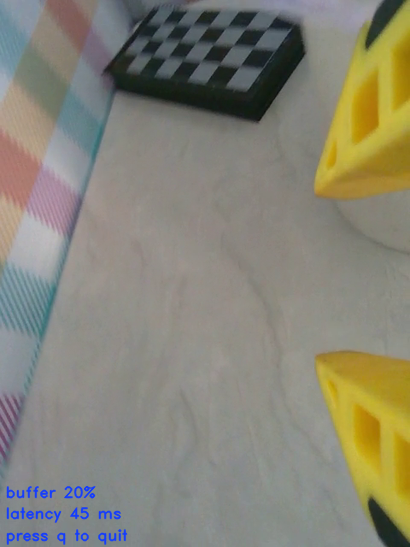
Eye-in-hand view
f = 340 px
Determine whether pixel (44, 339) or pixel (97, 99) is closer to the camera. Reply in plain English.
Pixel (44, 339) is nearer the lens.
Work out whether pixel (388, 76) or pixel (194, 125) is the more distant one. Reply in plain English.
Pixel (194, 125) is the more distant one.
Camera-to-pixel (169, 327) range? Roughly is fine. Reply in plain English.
Pixel (169, 327) sits about 429 millimeters away.
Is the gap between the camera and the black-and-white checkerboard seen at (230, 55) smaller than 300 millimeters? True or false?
false
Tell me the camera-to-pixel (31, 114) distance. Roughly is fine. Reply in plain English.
Maybe 528 millimeters.
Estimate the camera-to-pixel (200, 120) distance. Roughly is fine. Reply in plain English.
Pixel (200, 120) sits about 558 millimeters away.
